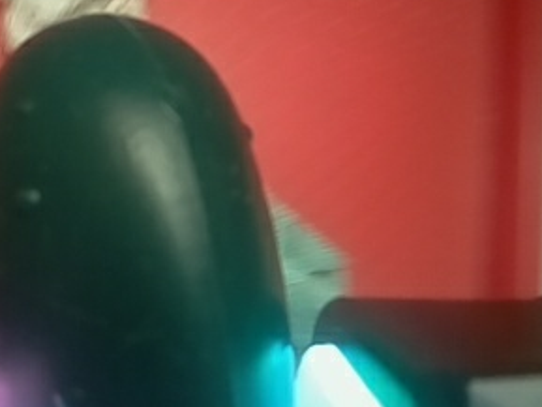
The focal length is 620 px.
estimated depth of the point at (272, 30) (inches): 8.0
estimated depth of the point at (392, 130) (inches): 8.6
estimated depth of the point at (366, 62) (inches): 8.5
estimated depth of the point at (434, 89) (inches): 8.9
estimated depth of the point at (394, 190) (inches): 8.6
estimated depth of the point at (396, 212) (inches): 8.6
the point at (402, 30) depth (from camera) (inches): 8.7
